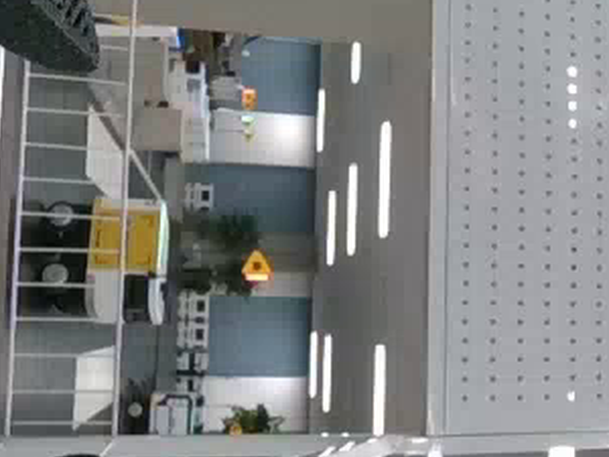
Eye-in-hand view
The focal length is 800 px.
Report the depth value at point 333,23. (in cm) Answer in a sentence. Measured from the camera, point 333,23 is 233.0 cm away.
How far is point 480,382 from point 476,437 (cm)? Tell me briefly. Straight-line distance, point 480,382 to point 476,437: 4.6 cm.
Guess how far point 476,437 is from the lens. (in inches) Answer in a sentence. From the viewpoint of this photo, point 476,437 is 25.6 in away.
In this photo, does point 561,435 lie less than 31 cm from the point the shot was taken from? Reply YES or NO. NO
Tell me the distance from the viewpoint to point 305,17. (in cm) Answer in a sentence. The camera sees point 305,17 at a depth of 229.8 cm.
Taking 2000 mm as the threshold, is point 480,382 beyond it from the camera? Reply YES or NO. NO
